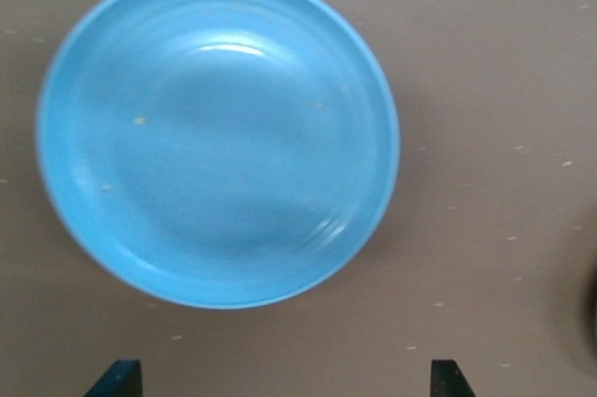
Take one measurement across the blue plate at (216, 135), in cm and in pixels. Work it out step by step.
True span: about 19.9 cm
Edges: (39, 163), (396, 112)
Span in pixels = sqrt((396 - 39)^2 + (163 - 112)^2) = 361 px
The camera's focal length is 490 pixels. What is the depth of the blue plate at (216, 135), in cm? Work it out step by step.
Depth = focal length * true span / span in pixels = 490 * 19.9 / 361 = 27.0 cm
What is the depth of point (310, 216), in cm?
31.1
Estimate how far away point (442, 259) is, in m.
0.348
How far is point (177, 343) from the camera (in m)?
0.343
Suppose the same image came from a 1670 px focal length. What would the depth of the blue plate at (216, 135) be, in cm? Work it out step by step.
Depth = focal length * true span / span in pixels = 1670 * 19.9 / 361 = 92.1 cm
